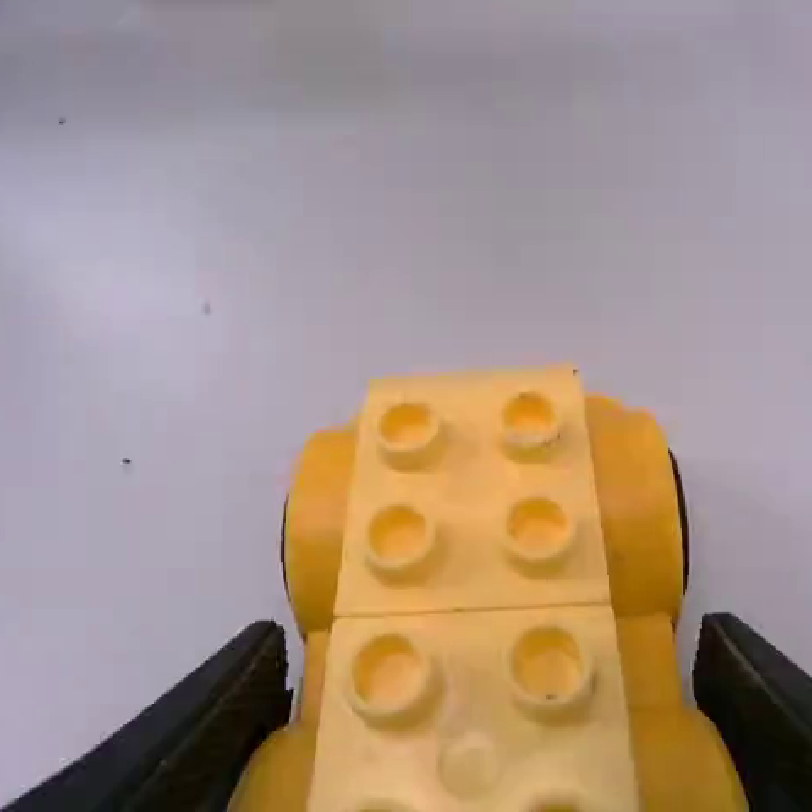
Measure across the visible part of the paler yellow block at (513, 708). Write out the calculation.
Real size ~ 3.2 cm
Endpoints: (322, 708), (625, 708)
Size in pixels = 625 - 322 = 303 px
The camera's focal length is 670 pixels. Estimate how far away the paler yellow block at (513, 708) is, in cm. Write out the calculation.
Distance from the camera = focal length * real size / size in pixels = 670 * 3.2 / 303 = 7.1 cm
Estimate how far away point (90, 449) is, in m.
0.145
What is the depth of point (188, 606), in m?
0.119
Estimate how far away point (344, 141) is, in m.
0.222
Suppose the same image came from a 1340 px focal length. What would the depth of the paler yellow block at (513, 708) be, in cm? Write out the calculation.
Distance from the camera = focal length * real size / size in pixels = 1340 * 3.2 / 303 = 14.2 cm
